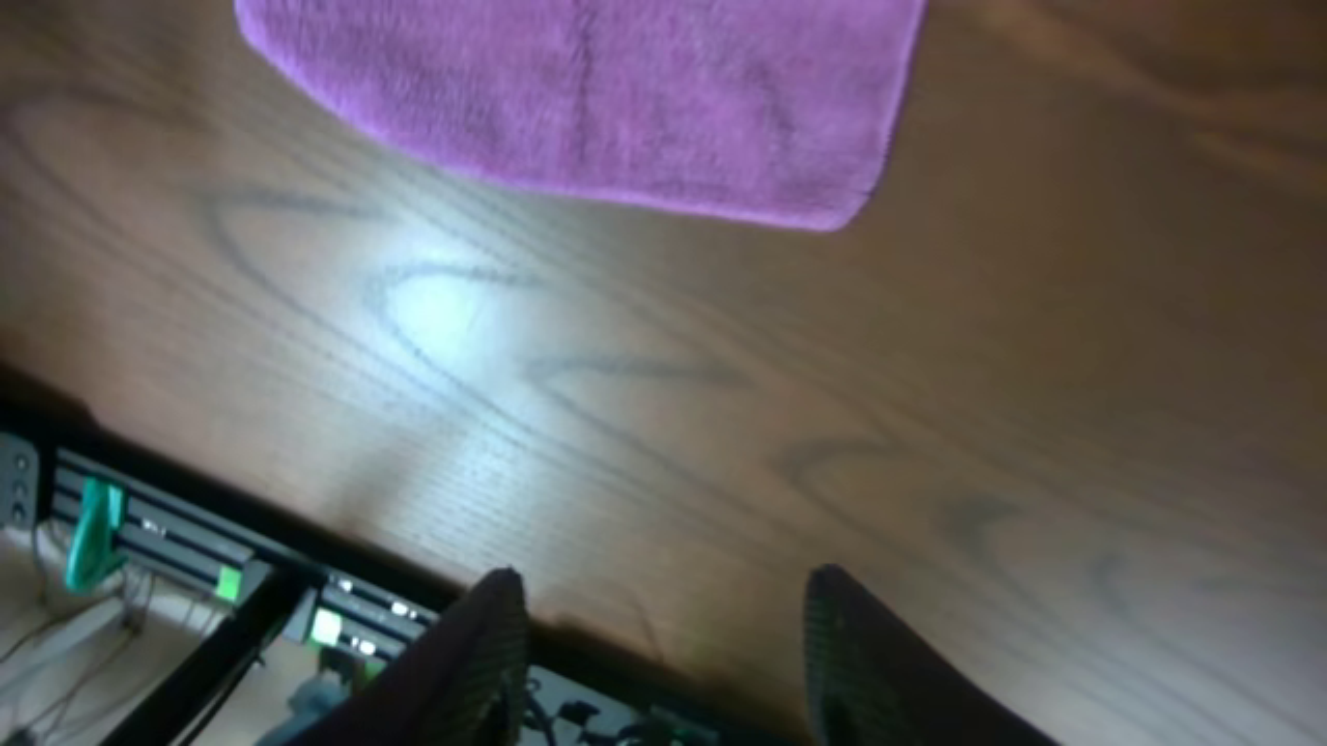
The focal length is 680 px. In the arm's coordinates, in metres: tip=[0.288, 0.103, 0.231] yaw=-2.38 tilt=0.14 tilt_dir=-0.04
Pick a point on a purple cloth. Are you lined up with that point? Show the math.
Purple cloth: at (708, 106)
Going straight down, the gripper lands at: (709, 280)
Error right in the picture ≈ -0.003 m
Error up in the picture ≈ 0.078 m
Picture right, in the arm's axes = (cos(yaw), sin(yaw)) = (cos(-2.38), sin(-2.38)) = (-0.724, -0.690)
Picture up, in the arm's axes = (-sin(yaw), cos(yaw)) = (0.690, -0.724)
Move = error right × picture right + error up × picture up = -0.003 × (-0.724, -0.690) + 0.078 × (0.690, -0.724) = (0.056, -0.054) m
Target = tip + move = (0.288, 0.103) + (0.056, -0.054) = (0.344, 0.049) m
Distance to move = √(0.056² + (-0.054)²) = 0.078 m
Lined up (within 0.02 m)? 0.078 ≥ 0.02, so no
